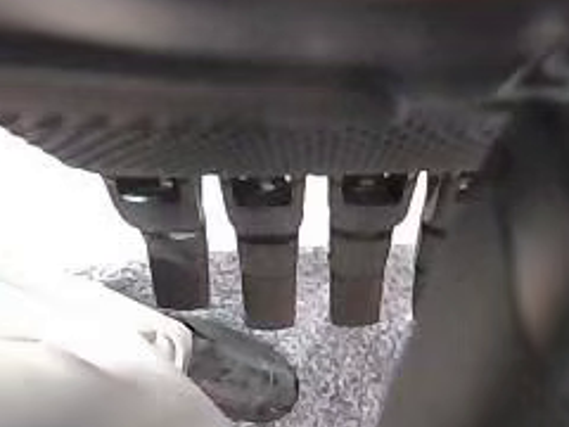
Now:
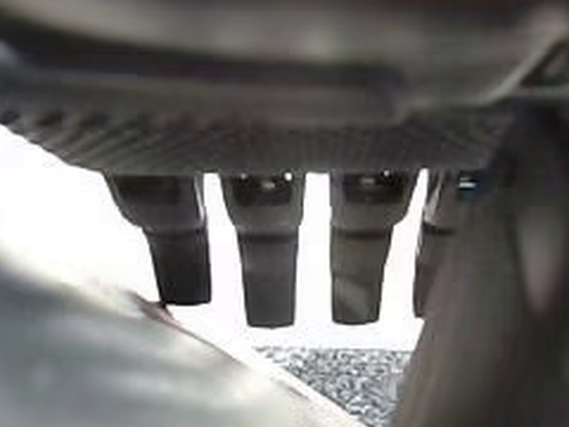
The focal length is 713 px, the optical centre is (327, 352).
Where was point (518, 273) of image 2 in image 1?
on the gripper
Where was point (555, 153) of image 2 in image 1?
on the gripper
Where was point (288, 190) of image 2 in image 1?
on the gripper
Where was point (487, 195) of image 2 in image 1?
on the gripper
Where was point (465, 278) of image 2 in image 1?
on the gripper
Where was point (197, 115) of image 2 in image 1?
on the gripper
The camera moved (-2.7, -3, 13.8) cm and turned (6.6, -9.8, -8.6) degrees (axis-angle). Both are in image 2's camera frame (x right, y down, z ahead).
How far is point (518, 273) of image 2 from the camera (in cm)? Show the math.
Match in image 1: it moves with the camera, so can't triangulate
Depth by eye: about 6.4 cm
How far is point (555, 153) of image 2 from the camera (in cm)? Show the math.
Match in image 1: it moves with the camera, so can't triangulate
Depth by eye: about 6.1 cm
